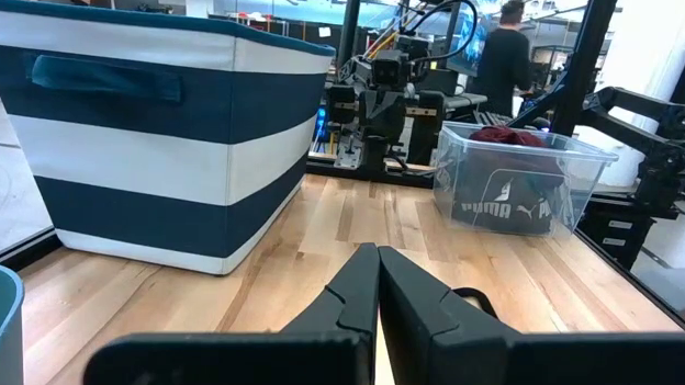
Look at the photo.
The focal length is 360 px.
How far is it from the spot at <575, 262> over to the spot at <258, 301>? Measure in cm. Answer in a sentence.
The distance from the spot at <575, 262> to the spot at <258, 301> is 52.9 centimetres.
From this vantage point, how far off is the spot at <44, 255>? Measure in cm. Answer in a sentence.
Seen from the camera, the spot at <44, 255> lies at a depth of 45.3 centimetres.
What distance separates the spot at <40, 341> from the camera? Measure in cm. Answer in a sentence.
Along the camera's viewing axis, the spot at <40, 341> is 33.5 centimetres out.
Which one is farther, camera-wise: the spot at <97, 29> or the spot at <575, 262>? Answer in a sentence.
Between the spot at <97, 29> and the spot at <575, 262>, the greater distance from the camera belongs to the spot at <575, 262>.
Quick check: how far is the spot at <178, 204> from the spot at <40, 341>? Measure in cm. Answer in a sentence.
From the spot at <178, 204> to the spot at <40, 341> it is 17.8 centimetres.
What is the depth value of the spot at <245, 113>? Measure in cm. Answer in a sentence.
The camera sees the spot at <245, 113> at a depth of 37.1 centimetres.
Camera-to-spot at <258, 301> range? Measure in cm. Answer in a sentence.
The spot at <258, 301> lies at roughly 41.4 centimetres from the camera.
